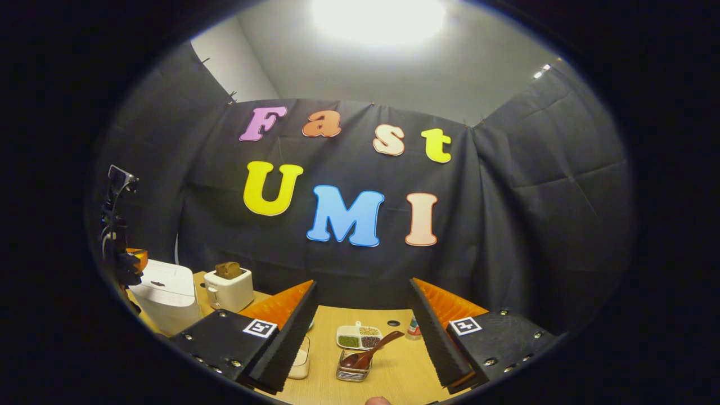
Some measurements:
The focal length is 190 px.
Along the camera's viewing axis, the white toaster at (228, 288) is 0.414 m out.
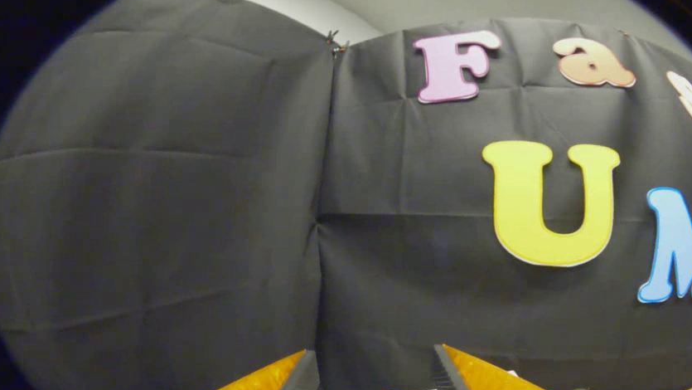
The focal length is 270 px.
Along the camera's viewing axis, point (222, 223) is 0.651 m out.
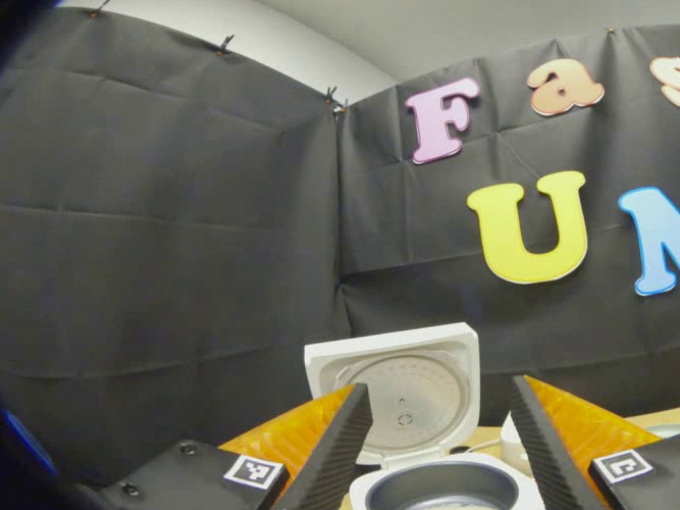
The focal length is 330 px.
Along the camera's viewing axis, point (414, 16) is 1.999 m out.
